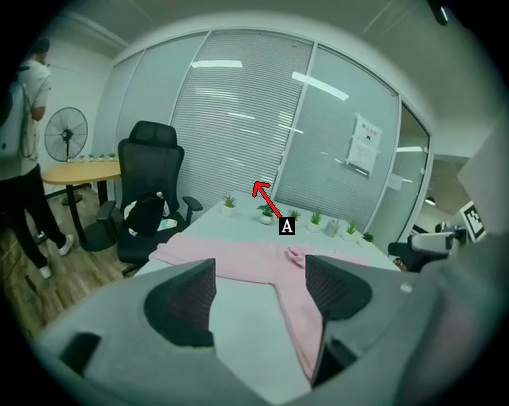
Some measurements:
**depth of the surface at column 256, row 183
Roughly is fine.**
977 mm

